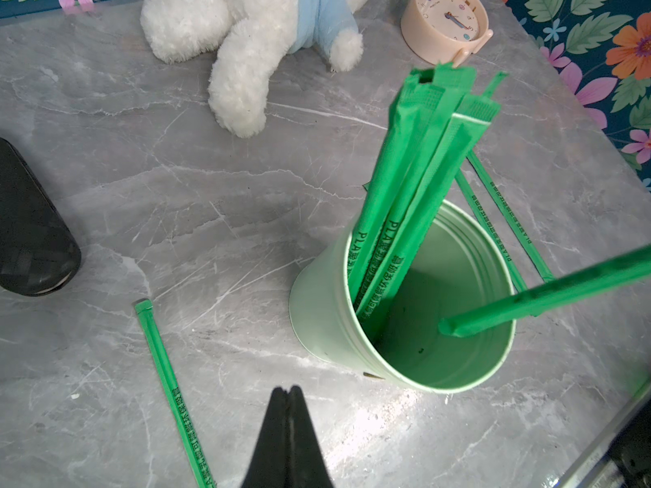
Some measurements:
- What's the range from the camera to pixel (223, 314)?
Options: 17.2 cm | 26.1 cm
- 26.1 cm
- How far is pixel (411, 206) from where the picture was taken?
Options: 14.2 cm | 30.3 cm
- 14.2 cm
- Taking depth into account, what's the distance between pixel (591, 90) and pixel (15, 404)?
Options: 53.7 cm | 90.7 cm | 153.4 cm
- 90.7 cm
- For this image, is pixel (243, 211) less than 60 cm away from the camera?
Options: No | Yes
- Yes
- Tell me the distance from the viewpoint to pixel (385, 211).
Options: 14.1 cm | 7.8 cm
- 14.1 cm
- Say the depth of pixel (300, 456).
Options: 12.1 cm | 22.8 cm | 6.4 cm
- 6.4 cm
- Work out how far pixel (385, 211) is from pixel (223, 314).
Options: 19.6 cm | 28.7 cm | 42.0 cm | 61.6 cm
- 19.6 cm
